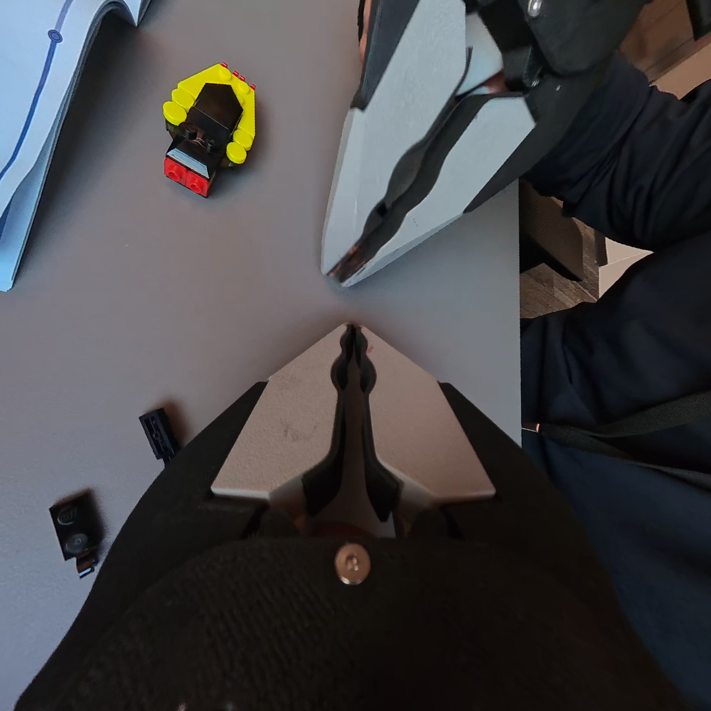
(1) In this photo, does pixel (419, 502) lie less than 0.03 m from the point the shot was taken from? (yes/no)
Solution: No.
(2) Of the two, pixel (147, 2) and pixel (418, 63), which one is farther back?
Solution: pixel (147, 2)
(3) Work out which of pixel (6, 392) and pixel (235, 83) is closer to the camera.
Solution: pixel (6, 392)
